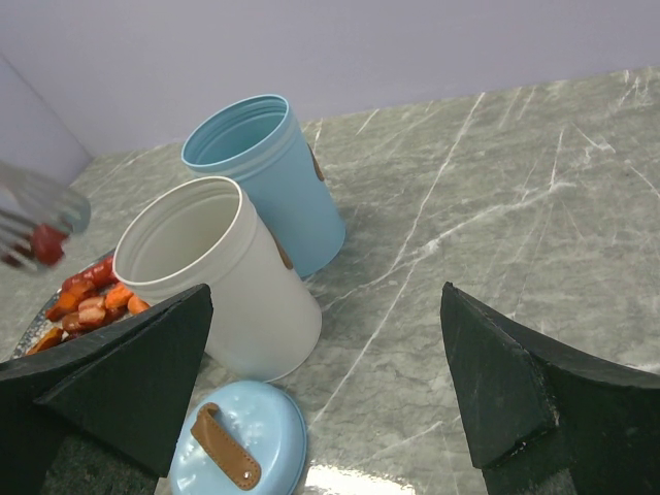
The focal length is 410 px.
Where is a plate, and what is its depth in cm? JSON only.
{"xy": [39, 325], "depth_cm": 49.6}
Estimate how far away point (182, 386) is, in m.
0.12
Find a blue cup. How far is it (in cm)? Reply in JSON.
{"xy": [278, 175], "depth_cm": 35.0}
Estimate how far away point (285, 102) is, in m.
0.36
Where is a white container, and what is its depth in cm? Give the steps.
Pixel: (202, 234)
Edges: (148, 206), (313, 347)
Apparent size = √((313 − 148)² + (347 − 206)²) = 217 px
Physical size ≈ 18.1 cm
Distance from the camera = focal length × physical size ÷ apparent size = 410 × 18.1 ÷ 217 = 34.2 cm
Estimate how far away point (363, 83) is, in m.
0.58
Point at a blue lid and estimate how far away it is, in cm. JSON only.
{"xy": [262, 418], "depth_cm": 30.8}
